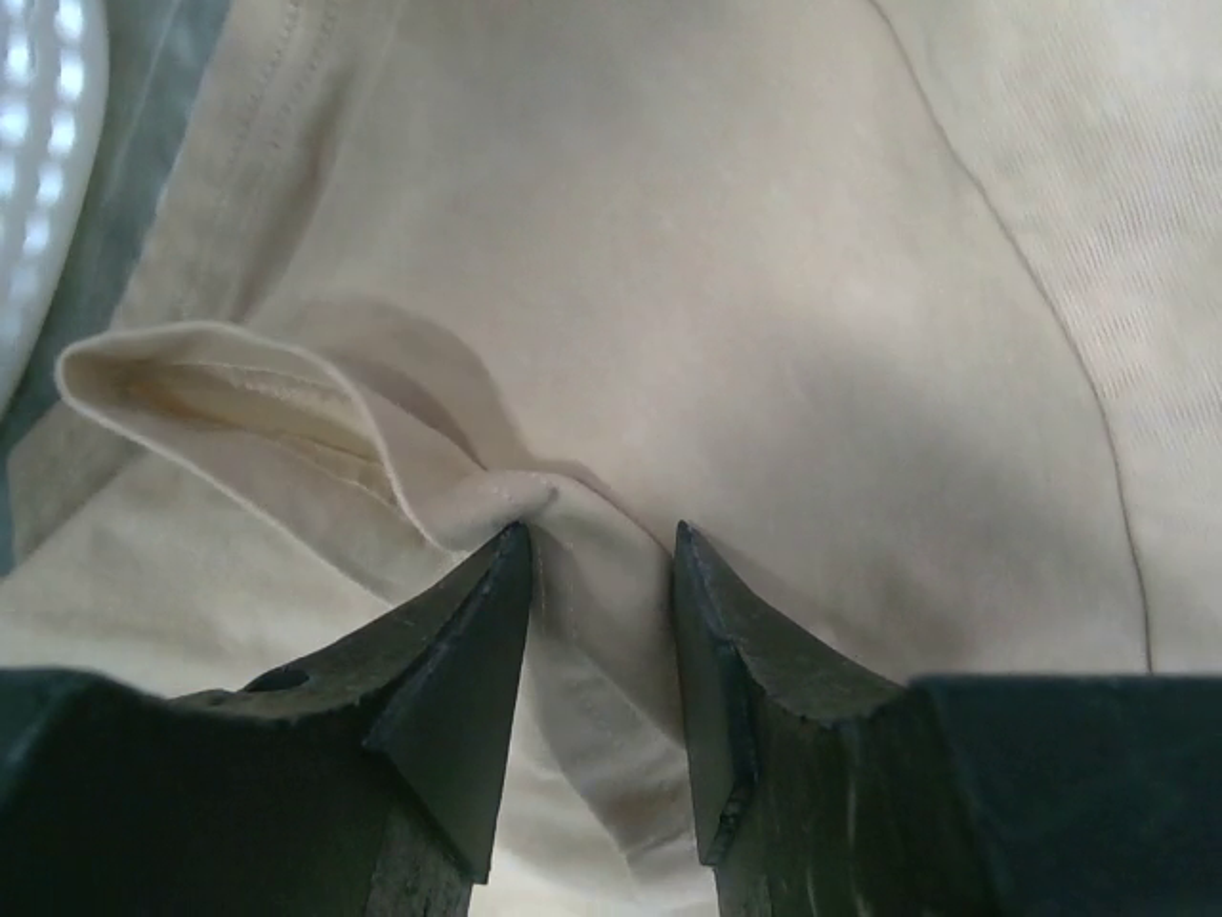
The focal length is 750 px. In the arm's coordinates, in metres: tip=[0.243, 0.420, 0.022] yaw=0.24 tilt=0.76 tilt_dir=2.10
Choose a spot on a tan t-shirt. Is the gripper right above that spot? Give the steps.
Tan t-shirt: at (764, 287)
Where the gripper would land: (650, 502)
Error right in the picture ~ 0.027 m
Error up in the picture ~ 0.053 m
Picture right, in the arm's axes = (cos(yaw), sin(yaw)) = (cos(0.24), sin(0.24)) = (0.971, 0.238)
Picture up, in the arm's axes = (-sin(yaw), cos(yaw)) = (-0.238, 0.971)
Move = error right * picture right + error up * picture up = 0.027 * (0.971, 0.238) + 0.053 * (-0.238, 0.971) = (0.014, 0.058) m
Goal = tip + move = (0.243, 0.420) + (0.014, 0.058) = (0.257, 0.478) m
Distance to move = sqrt(0.014**2 + 0.058**2) = 0.060 m
Lined up (within 0.02 m)? 0.060 >= 0.02, so no
